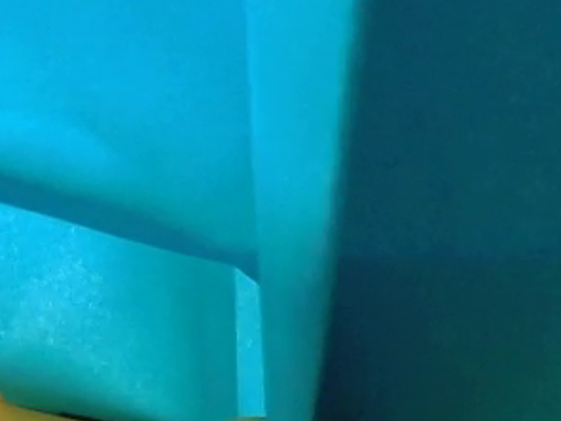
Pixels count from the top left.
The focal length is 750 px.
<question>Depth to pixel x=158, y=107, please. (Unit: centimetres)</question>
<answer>7.8</answer>
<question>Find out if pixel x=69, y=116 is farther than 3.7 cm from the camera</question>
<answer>Yes.</answer>
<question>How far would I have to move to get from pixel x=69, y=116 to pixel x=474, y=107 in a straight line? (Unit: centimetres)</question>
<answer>4.2</answer>
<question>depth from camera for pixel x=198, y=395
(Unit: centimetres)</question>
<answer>9.2</answer>
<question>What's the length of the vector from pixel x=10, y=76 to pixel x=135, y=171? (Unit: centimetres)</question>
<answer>1.7</answer>
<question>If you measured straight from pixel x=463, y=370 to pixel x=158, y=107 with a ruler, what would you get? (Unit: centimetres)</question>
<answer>4.3</answer>
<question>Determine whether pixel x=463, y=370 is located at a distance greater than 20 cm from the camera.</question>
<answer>No.</answer>
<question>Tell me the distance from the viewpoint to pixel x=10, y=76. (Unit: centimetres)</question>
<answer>7.8</answer>
